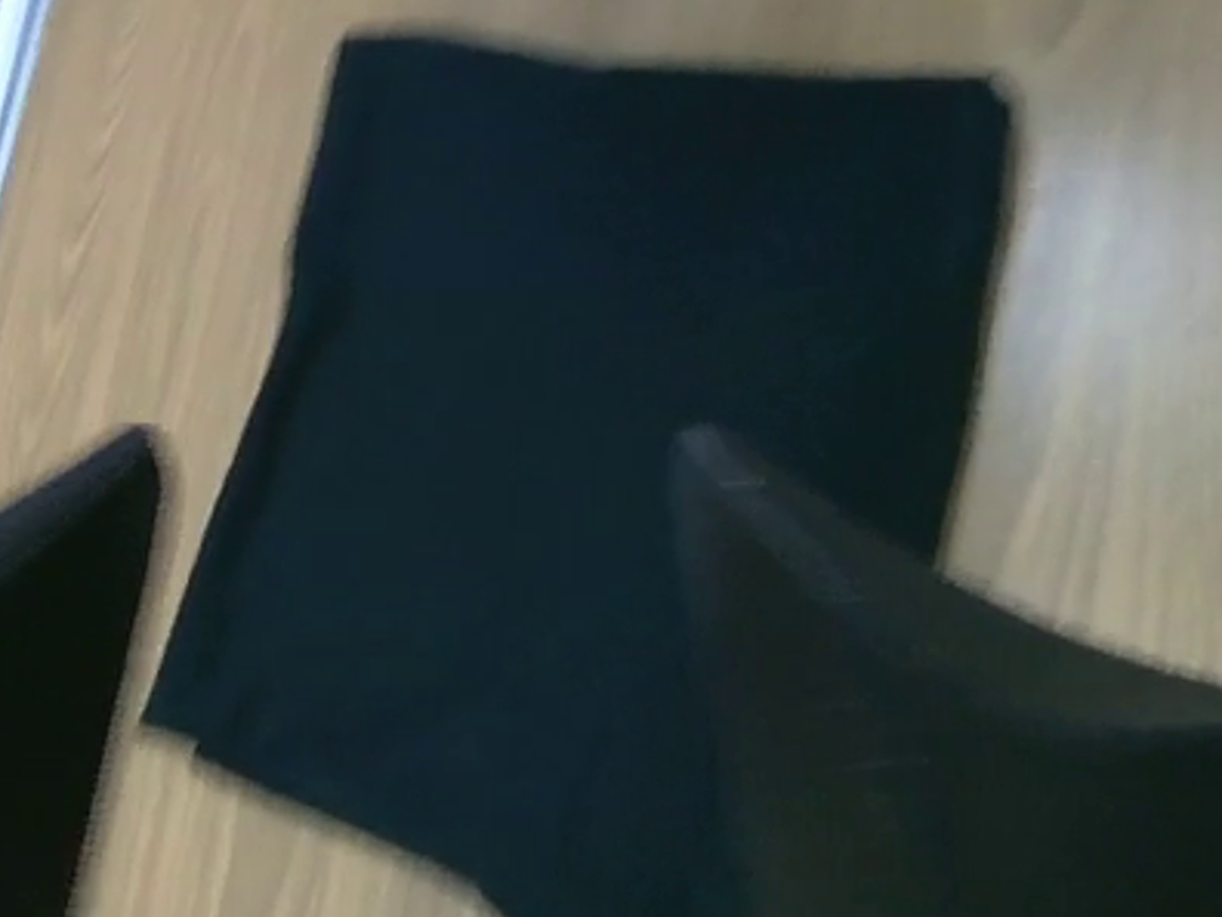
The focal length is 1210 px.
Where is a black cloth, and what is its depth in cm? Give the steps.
Pixel: (560, 263)
Endpoints: (468, 877), (705, 71)
Apparent size = √((705 - 468)² + (877 - 71)²) = 840 px
Physical size ≈ 26.6 cm
Distance from the camera = focal length × physical size / apparent size = 1210 × 26.6 / 840 = 38.3 cm
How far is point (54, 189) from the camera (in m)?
0.553
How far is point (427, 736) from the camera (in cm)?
38.5
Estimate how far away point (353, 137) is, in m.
0.460
